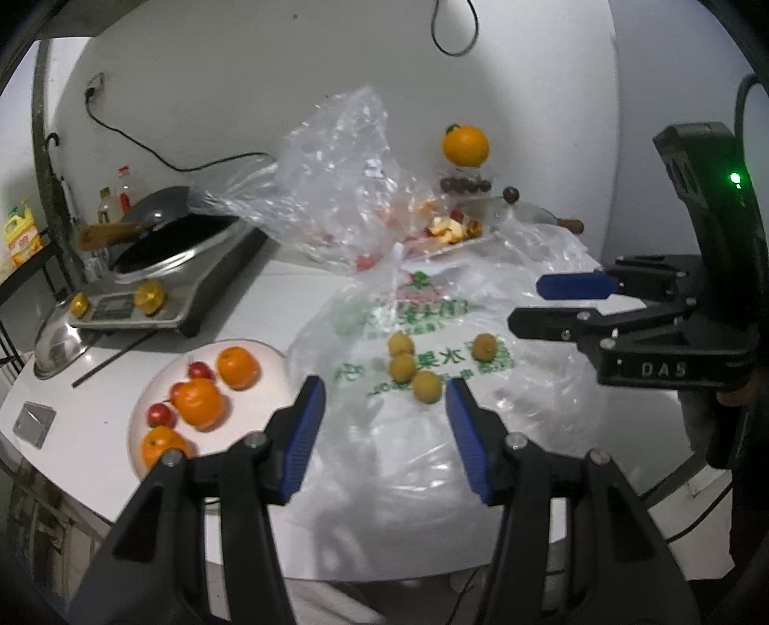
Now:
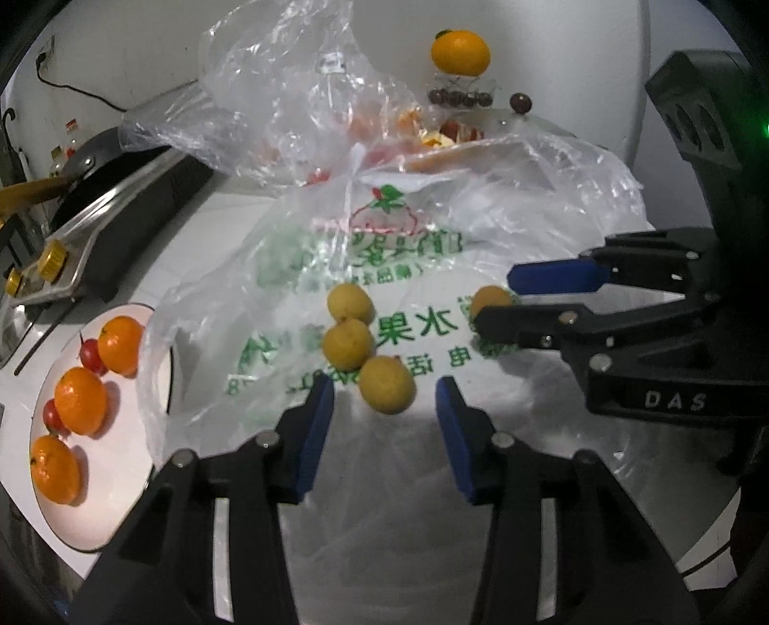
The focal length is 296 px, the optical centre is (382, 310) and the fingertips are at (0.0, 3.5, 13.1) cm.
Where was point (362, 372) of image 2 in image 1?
[412, 382]
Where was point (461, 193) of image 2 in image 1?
[465, 274]
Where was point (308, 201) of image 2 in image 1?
[368, 282]
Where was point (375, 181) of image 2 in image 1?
[410, 269]
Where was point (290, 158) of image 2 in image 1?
[344, 243]
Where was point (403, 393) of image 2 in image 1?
[437, 391]
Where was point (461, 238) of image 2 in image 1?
[466, 304]
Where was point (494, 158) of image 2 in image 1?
[486, 249]
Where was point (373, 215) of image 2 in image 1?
[409, 291]
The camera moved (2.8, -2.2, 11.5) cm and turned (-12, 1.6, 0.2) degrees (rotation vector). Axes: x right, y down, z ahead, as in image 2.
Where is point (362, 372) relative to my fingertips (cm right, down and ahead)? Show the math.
In image 1: (412, 382)
Lens distortion: small
Corrected for the turn = (412, 382) rotated by (12, -1.6, -0.2) degrees = (403, 318)
Parallax in y = 318 - 372 = -54 px
Pixels from centre = 318 - 310 = 8 px
Depth = (focal length · move down - pixels from centre · move ahead) / parallax = (296 · (-2.2) - 8 · 11.5) / (-54) = (-651.2 - 92) / (-54) = -743.2 / (-54) = 13.8 cm
Right of the camera = (x - centre x) · depth / focal length = (362 - 382) · 13.8 / 296 = -0.9 cm
Down from the camera = (y - centre y) · depth / focal length = (372 - 310) · 13.8 / 296 = 2.9 cm
Offset = (right, down, depth) - fingertips = (-0.9, 2.9, 13.8) - (0.0, 3.5, 13.1) = (-0.9, -0.6, 0.7) cm
Between the fingers? maybe
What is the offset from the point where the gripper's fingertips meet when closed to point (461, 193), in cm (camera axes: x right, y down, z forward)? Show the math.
In image 1: (465, 274)
Lens distortion: too large to triangulate
Estimated depth ≈ 19.5 cm
Right of the camera ≈ 5.7 cm
Down from the camera ≈ -8.4 cm
Offset = (right, down, depth) - fingertips = (5.7, -8.4, 19.5) - (0.0, 3.5, 13.1) = (5.7, -11.9, 6.4) cm
Between the fingers? no
